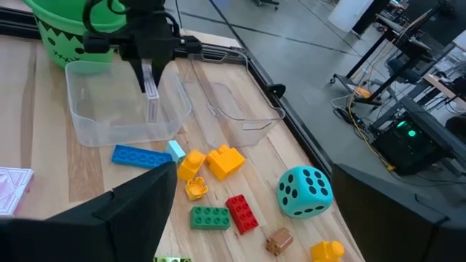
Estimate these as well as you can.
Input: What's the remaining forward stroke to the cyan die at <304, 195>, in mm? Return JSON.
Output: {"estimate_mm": 278}
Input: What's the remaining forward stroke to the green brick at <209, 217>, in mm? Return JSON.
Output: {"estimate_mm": 222}
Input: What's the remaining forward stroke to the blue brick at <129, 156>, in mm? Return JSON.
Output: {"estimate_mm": 275}
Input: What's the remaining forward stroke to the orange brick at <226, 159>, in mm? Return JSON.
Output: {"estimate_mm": 333}
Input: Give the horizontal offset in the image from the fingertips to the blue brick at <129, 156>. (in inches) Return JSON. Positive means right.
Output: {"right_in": -8}
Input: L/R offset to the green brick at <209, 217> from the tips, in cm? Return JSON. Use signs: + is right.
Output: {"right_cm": -5}
